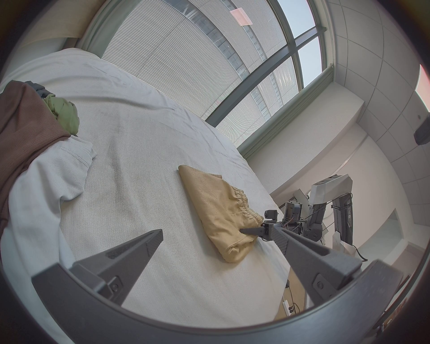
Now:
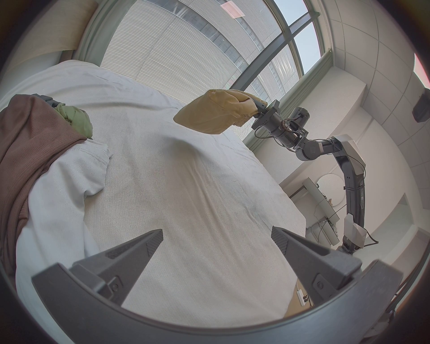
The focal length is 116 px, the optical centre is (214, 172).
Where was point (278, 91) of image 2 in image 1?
[276, 102]
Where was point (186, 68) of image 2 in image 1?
[188, 70]
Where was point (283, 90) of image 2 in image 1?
[281, 101]
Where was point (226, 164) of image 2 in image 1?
[217, 172]
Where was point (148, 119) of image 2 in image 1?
[141, 118]
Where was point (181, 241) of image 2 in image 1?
[163, 256]
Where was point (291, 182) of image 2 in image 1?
[281, 192]
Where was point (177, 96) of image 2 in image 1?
[176, 98]
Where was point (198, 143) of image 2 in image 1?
[191, 148]
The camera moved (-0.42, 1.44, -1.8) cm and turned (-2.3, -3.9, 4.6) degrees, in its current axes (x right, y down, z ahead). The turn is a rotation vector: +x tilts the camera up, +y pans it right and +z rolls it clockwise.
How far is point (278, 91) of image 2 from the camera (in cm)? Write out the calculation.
Same point in image 1: (276, 102)
Lens distortion: too large to triangulate
Depth ≈ 143.7 cm
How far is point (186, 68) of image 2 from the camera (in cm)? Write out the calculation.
Same point in image 1: (188, 70)
Lens distortion: too large to triangulate
Depth ≈ 87.5 cm
